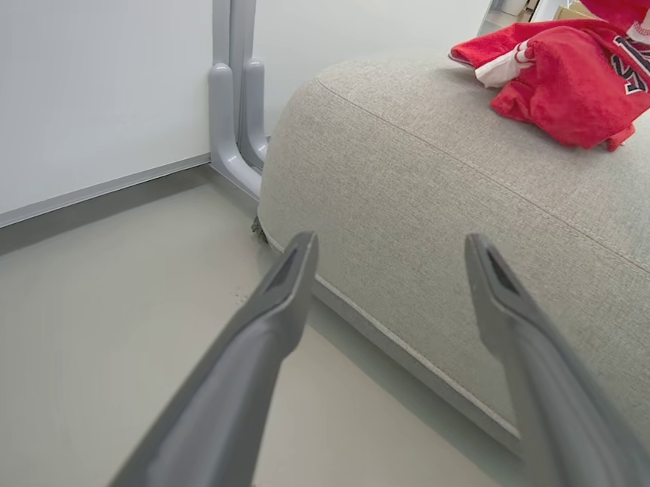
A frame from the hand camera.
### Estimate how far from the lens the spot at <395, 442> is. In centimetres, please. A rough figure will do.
45 centimetres.

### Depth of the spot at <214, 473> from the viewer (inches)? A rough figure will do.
2 inches.

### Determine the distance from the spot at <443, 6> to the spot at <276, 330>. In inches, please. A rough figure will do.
45 inches.

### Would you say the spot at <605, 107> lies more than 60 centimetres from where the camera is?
Nope.

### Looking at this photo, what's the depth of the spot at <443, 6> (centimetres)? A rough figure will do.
95 centimetres.

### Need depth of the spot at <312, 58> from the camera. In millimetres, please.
735 millimetres.

